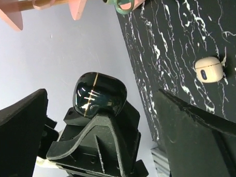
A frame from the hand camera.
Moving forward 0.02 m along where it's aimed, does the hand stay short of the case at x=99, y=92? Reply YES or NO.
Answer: NO.
